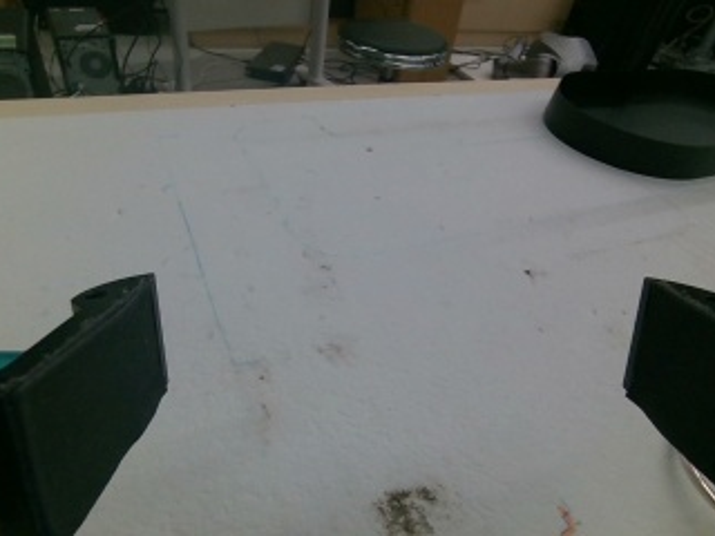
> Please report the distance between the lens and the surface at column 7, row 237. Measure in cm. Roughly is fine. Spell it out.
twenty-four centimetres
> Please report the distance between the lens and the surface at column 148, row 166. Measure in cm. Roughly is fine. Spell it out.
thirty-one centimetres
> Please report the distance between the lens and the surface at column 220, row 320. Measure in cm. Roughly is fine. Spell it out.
twenty-two centimetres
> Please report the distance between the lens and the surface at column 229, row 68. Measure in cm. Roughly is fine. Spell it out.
two hundred twenty-four centimetres
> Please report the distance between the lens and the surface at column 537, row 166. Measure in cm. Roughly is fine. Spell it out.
thirty-eight centimetres
